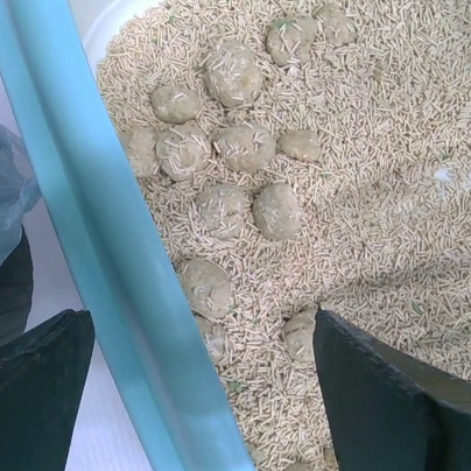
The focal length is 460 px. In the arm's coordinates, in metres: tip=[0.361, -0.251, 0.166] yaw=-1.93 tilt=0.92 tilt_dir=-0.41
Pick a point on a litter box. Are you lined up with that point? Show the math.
Litter box: pixel (161, 370)
Spot straight below the gripper: (200, 319)
Gap right in the image ≈ -0.013 m
Gap up in the image ≈ -0.018 m
Image right, in the arm's axes = (cos(yaw), sin(yaw)) = (cos(-1.93), sin(-1.93)) = (-0.352, -0.936)
Image up, in the arm's axes = (-sin(yaw), cos(yaw)) = (0.936, -0.352)
Move = gap right * image right + gap up * image up = -0.013 * (-0.352, -0.936) + (-0.018) * (0.936, -0.352) = (-0.012, 0.019) m
Target = tip + move = (0.361, -0.251) + (-0.012, 0.019) = (0.349, -0.232) m
Length of the move = sqrt((-0.012)^2 + 0.019^2) = 0.022 m
Lined up (within 0.02 m)? 0.022 >= 0.02, so no
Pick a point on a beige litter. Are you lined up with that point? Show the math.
Beige litter: pixel (434, 239)
Spot straight below the gripper: (200, 319)
Gap right in the image ≈ 0.158 m
Gap up in the image ≈ 0.041 m
Image right, in the arm's axes = (cos(yaw), sin(yaw)) = (cos(-1.93), sin(-1.93)) = (-0.352, -0.936)
Image up, in the arm's axes = (-sin(yaw), cos(yaw)) = (0.936, -0.352)
Move = gap right * image right + gap up * image up = 0.158 * (-0.352, -0.936) + 0.041 * (0.936, -0.352) = (-0.017, -0.162) m
Target = tip + move = (0.361, -0.251) + (-0.017, -0.162) = (0.344, -0.413) m
Length of the move = sqrt((-0.017)^2 + (-0.162)^2) = 0.163 m
Lined up (within 0.02 m)? 0.163 >= 0.02, so no
